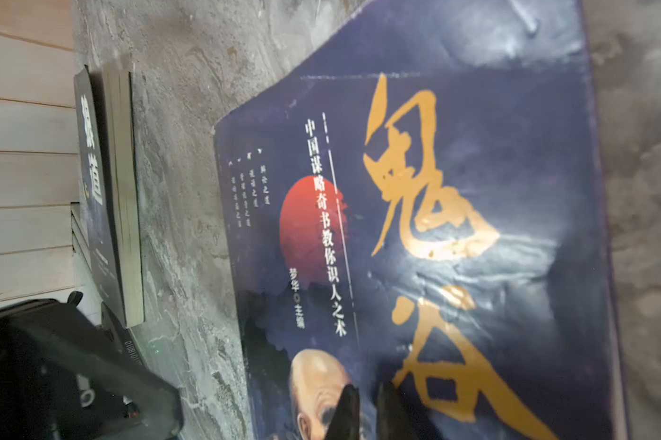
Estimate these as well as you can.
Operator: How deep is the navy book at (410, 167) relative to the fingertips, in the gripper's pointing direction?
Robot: 0.02 metres
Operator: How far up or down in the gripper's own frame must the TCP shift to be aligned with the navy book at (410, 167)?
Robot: 0.06 metres up
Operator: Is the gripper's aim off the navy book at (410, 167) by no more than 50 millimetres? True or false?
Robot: false
